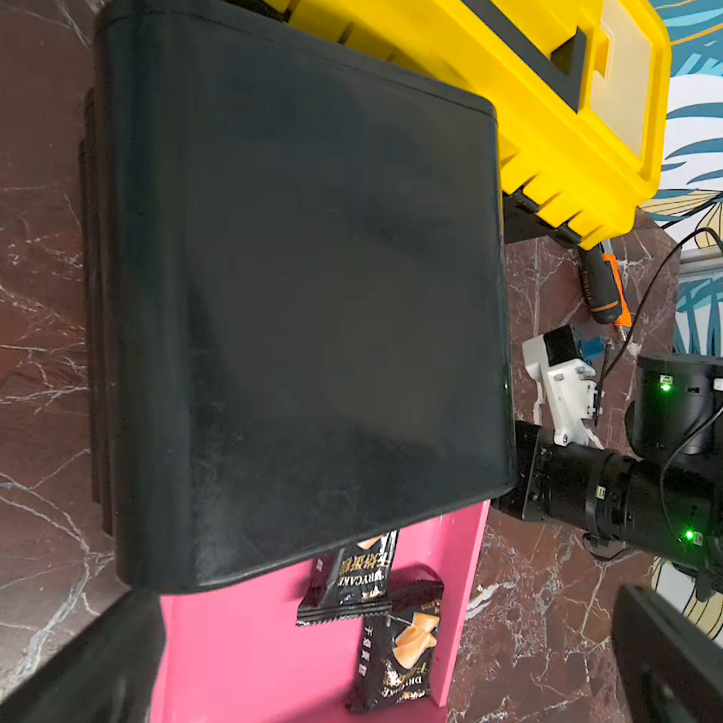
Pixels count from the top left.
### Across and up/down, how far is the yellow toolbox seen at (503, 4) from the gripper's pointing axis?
Right: 0.069 m; up: 0.125 m

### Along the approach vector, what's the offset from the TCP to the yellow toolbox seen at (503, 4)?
~0.266 m

